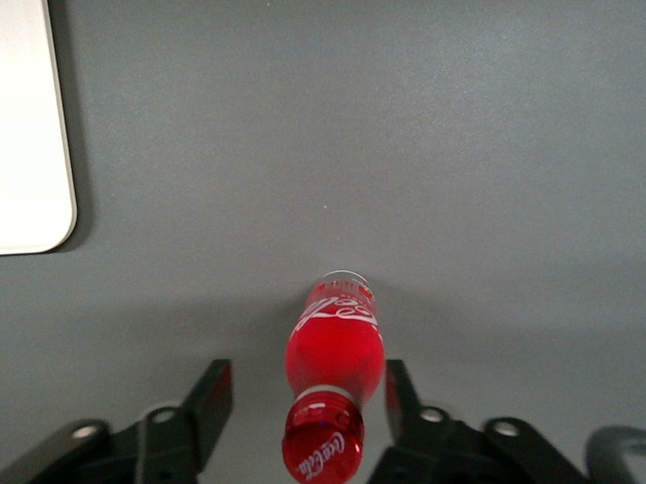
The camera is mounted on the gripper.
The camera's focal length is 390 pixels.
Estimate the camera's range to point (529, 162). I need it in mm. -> 288
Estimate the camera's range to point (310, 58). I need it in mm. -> 286
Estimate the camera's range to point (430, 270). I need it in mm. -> 300
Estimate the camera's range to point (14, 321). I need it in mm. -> 315
